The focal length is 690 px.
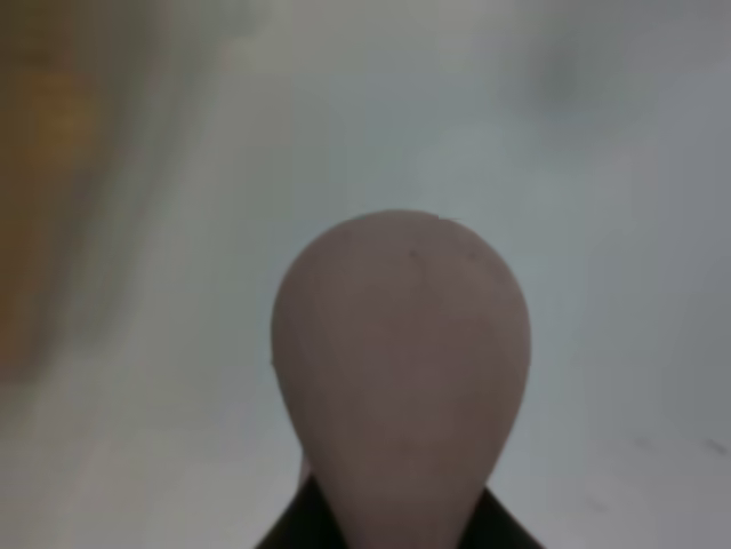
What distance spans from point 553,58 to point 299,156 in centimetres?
12.9

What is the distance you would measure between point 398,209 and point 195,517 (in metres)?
0.17

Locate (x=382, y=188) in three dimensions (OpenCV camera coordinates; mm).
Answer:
(7, -42, 335)

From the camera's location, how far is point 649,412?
11.75 inches

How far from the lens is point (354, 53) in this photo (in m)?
0.35

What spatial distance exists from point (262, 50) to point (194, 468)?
209 mm

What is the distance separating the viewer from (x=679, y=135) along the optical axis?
12.34 inches

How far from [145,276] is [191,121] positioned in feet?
0.27

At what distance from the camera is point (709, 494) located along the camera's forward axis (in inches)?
11.38

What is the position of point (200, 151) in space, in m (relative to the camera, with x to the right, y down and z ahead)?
(-0.085, -0.063, 0.355)

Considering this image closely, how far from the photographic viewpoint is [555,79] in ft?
1.07

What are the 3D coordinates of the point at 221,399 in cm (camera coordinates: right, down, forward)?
(-7.0, 5.9, 33.4)

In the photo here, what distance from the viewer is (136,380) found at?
34.3 centimetres

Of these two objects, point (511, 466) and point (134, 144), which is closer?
point (511, 466)

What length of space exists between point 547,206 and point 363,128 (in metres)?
0.10

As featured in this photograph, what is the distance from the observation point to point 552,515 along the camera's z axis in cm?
29.9

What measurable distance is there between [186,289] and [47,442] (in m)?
0.10

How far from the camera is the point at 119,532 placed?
334 millimetres

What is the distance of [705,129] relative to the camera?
0.31 m

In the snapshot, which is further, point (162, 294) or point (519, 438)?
point (162, 294)
